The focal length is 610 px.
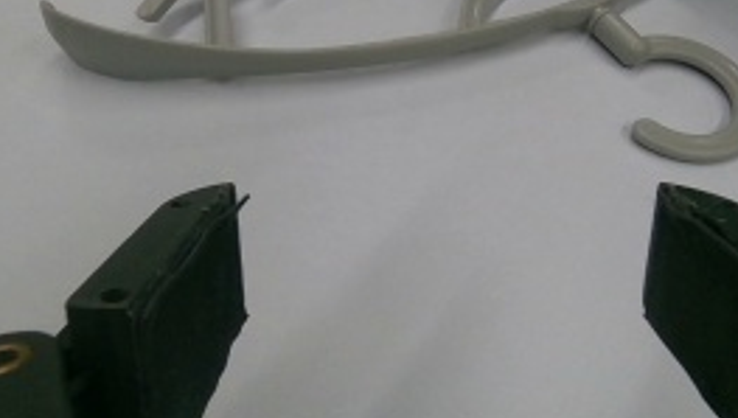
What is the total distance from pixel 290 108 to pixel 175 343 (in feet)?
0.559

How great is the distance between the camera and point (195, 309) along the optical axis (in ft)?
0.265

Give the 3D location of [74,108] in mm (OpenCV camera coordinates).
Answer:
(-113, -39, 234)

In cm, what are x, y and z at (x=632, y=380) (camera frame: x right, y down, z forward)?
(7.7, 5.0, 17.7)

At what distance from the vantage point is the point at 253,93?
9.45 inches

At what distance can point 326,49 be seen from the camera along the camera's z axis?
0.242 metres

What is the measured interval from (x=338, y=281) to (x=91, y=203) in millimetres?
90

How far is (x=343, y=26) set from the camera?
0.867ft

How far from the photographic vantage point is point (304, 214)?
20.9 cm

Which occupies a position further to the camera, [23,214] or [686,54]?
[686,54]

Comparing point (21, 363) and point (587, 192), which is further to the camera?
point (587, 192)

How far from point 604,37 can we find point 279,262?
0.169 m

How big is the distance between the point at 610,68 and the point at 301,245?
0.497 feet

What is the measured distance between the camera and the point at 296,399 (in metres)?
0.173

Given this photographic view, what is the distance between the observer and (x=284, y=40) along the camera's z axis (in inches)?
10.16

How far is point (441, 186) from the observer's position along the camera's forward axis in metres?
0.216
